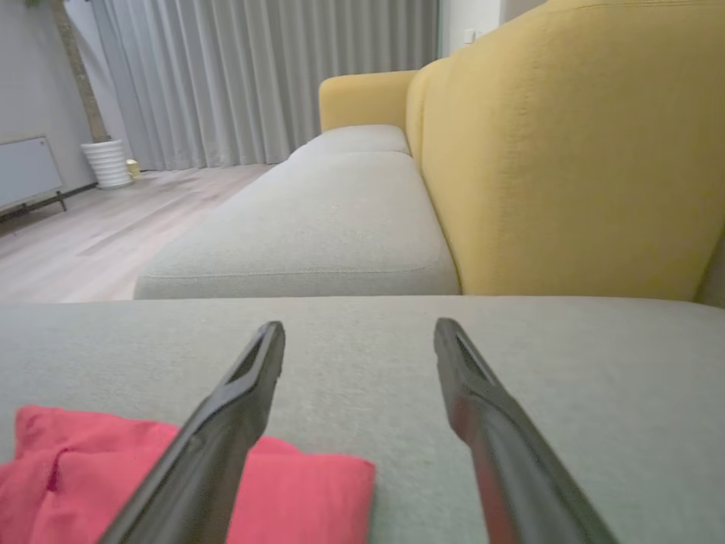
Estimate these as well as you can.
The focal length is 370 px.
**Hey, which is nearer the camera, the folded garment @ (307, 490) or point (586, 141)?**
That would be the folded garment @ (307, 490).

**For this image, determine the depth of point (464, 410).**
About 8.0 cm.

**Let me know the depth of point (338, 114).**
I'd estimate 273.8 cm.

